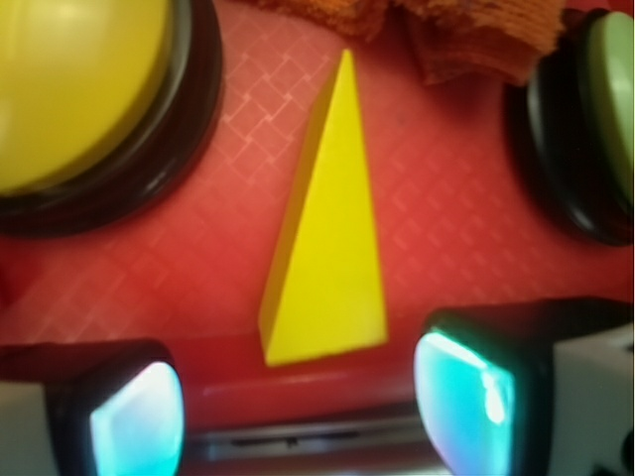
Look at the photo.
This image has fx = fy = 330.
[request] How far is pixel (x=159, y=272) from where the picture was taken? Report lengths in mm. A rough figure will do.
[reply] 92 mm
[request] How far is pixel (x=456, y=200) from where the picture was taken? Report lengths in mm. A rough figure will do.
[reply] 104 mm
[request] How far is pixel (x=458, y=233) from where the picture was taken? Report lengths in mm. A rough figure will do.
[reply] 105 mm
[request] How far is pixel (x=500, y=227) from where the picture was taken? Report lengths in mm. A rough figure will do.
[reply] 107 mm
[request] How far is pixel (x=487, y=59) from where the picture was taken? Report lengths in mm. A rough figure will do.
[reply] 85 mm
